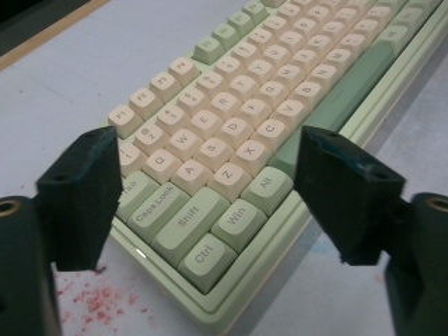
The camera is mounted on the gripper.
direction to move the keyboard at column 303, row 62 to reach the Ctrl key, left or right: left
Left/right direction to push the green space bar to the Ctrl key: left.
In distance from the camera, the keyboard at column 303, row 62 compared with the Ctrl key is farther.
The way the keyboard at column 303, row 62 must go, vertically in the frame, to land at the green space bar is down.
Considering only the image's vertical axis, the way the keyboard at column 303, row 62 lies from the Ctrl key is up.
